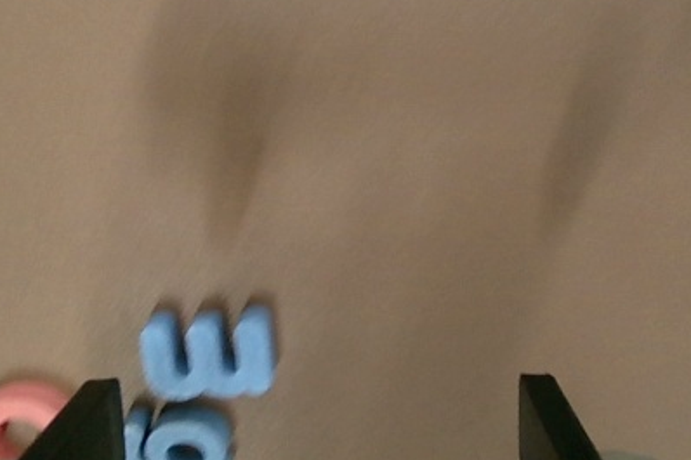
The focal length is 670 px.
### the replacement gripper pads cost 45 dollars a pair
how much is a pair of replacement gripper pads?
a pair costs 45 dollars.

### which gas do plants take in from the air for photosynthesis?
plants take in carbon dioxide for photosynthesis.

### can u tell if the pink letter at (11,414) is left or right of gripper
left

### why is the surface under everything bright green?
it's not green, it's brownish tan

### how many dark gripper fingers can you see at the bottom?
two

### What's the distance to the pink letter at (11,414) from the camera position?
~19.4 cm

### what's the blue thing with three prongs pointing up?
a letter, like a w or m

